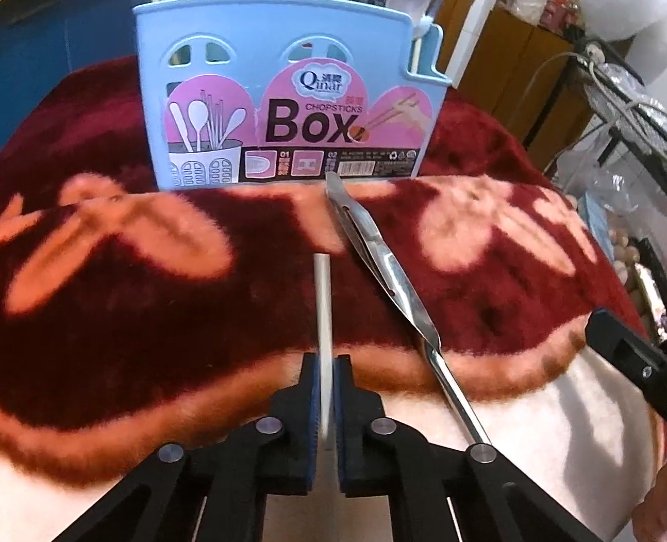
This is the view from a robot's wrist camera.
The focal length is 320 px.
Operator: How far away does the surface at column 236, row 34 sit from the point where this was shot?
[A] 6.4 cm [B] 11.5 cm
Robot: [B] 11.5 cm
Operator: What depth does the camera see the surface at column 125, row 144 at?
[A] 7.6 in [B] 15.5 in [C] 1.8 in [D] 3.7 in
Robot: [A] 7.6 in
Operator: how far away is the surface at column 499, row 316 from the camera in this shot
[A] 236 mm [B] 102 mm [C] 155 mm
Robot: [C] 155 mm
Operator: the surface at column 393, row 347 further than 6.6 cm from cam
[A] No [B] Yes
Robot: [B] Yes
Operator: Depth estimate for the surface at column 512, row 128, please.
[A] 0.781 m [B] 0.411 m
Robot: [A] 0.781 m
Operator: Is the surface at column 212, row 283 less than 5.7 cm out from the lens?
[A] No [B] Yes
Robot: [A] No
